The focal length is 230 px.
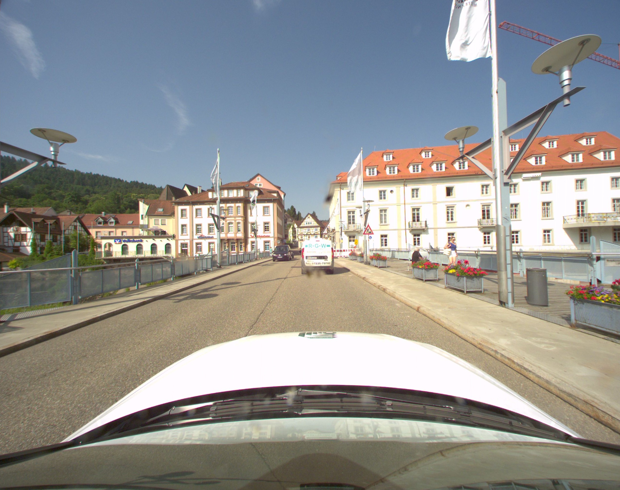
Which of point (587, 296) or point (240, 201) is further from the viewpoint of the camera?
point (240, 201)

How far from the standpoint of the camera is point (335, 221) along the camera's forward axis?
33984 millimetres

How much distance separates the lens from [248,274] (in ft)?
42.6

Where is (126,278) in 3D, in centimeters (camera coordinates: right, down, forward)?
(-661, 121, 818)

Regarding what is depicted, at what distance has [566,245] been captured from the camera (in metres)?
29.8

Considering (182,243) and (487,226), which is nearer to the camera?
(487,226)

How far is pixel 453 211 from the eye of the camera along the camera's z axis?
3518cm

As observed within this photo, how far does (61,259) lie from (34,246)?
55.5 meters

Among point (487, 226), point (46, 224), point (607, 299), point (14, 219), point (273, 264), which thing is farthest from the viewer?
point (46, 224)

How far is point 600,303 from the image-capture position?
343 centimetres

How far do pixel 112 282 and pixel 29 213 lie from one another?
74.5m

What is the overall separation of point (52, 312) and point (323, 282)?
7660mm

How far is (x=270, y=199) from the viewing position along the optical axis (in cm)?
4296

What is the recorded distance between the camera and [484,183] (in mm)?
31073

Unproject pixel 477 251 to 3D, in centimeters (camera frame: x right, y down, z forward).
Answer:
(2175, 101, 3095)

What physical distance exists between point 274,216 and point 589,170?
4487cm

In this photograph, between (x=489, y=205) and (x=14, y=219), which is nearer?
(x=489, y=205)

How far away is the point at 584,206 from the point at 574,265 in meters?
35.2

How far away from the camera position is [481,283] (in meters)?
7.69

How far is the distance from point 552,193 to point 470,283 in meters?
36.4

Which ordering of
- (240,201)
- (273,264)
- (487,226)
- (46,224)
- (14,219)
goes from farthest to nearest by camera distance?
(46,224)
(14,219)
(240,201)
(487,226)
(273,264)

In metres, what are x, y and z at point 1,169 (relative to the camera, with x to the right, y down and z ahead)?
(-6.61, -1.54, 4.90)

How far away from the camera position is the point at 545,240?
1187 inches
